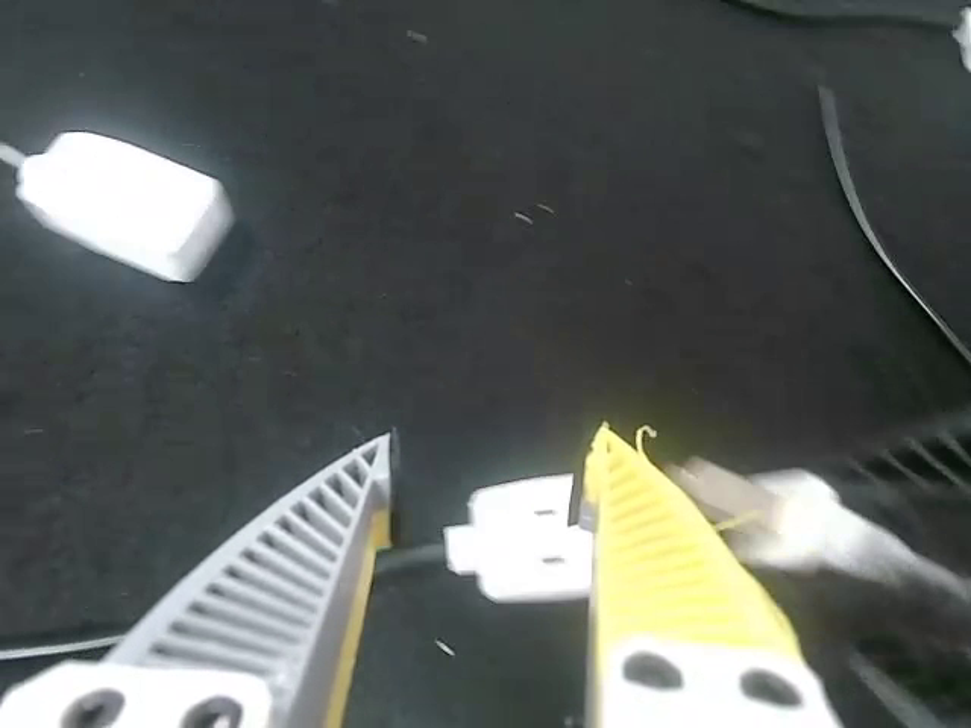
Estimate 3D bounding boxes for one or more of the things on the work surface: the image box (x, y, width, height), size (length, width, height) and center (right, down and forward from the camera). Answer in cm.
1. white plastic connector: [445, 475, 148, 127], [3.4, 3.0, 1.9], [0.7, 4.7, 18.0] cm
2. white plastic connector: [17, 132, 217, 150], [6.6, 3.1, 2.0], [-11.1, -4.8, 20.7] cm

